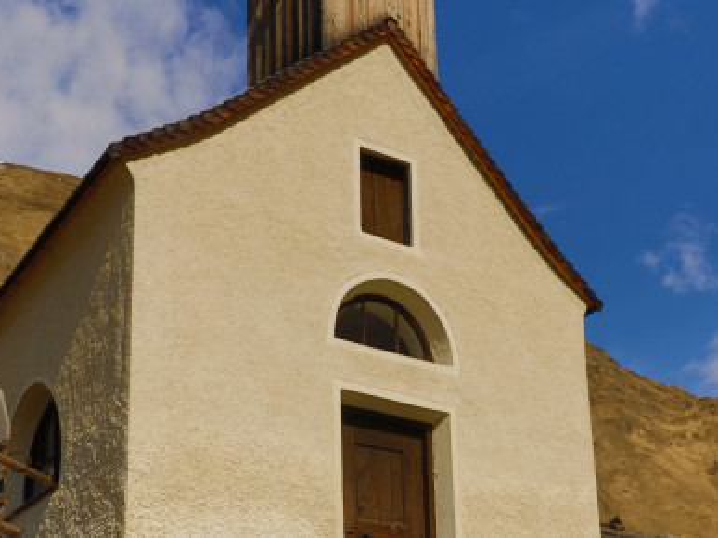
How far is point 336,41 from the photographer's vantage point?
18.1 m

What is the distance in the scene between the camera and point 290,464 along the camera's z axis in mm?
13714

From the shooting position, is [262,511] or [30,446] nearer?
[262,511]

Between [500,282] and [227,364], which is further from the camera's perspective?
[500,282]

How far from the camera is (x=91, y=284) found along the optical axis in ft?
47.1

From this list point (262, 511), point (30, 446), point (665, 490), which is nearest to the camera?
point (262, 511)

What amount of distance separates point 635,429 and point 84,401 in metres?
52.8

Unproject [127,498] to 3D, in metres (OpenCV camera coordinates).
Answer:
(-2.10, 2.08, 12.62)

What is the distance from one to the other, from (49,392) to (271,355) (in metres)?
2.95

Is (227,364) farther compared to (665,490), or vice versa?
(665,490)

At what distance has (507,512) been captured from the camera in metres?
15.1

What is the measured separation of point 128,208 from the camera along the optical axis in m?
13.9

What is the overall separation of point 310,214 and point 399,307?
1612 millimetres

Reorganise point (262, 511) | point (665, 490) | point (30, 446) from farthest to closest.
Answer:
point (665, 490) → point (30, 446) → point (262, 511)

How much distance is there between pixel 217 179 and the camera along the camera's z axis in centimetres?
1453

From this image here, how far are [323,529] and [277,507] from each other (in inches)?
22.6

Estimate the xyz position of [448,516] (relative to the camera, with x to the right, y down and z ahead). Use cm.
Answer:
(96, 267, 1478)

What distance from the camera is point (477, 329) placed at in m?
15.9

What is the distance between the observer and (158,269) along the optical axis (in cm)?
1366

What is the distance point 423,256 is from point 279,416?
3.06m

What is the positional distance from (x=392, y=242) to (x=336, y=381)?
2097 millimetres

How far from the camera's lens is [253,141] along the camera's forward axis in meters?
15.0

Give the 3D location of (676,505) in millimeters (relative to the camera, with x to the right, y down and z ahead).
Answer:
(13536, 10102, 58034)
